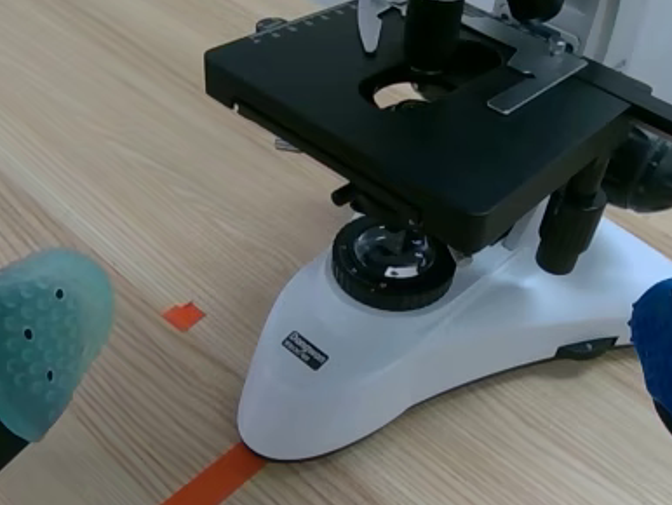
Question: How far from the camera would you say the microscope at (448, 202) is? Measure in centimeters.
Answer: Somewhere near 22.4 centimetres.

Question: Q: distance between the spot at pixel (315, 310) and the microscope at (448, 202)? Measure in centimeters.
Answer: That's roughly 14.2 centimetres.

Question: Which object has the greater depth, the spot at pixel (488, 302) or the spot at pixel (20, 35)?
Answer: I think the spot at pixel (20, 35).

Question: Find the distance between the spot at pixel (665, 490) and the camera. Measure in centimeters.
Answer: I'd estimate 35.1 centimetres.

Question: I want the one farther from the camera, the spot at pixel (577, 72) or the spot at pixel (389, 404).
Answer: The spot at pixel (389, 404) lies farther out.

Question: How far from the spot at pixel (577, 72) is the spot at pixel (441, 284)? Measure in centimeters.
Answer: Close to 12.0 centimetres.

